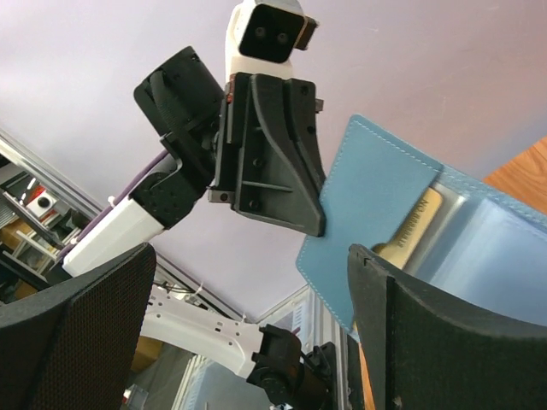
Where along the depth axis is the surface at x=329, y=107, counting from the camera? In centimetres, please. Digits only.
66.4
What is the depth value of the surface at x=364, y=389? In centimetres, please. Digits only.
54.4
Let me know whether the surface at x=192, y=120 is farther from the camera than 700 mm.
Nope
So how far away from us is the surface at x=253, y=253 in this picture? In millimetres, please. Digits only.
851
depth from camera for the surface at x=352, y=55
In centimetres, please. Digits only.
61.9
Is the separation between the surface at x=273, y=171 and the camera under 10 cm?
Nope
